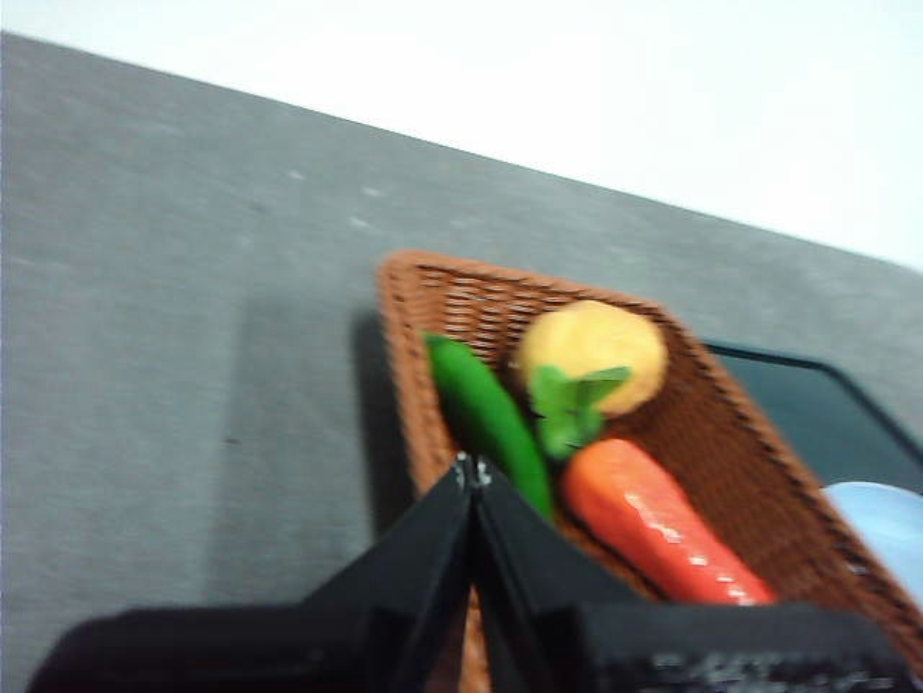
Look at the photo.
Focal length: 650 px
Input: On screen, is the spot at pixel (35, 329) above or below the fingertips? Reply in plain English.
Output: The spot at pixel (35, 329) appears above the fingertips in the shot.
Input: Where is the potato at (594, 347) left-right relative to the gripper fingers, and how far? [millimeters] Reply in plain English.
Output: The lateral move that lines the hand up with the potato at (594, 347) is 61 millimeters right.
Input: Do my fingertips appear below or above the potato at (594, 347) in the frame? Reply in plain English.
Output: In the frame, the fingertips are below the potato at (594, 347).
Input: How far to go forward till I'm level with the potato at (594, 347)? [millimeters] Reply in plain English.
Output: The approach depth from the fingertips to the potato at (594, 347) is about 205 millimeters.
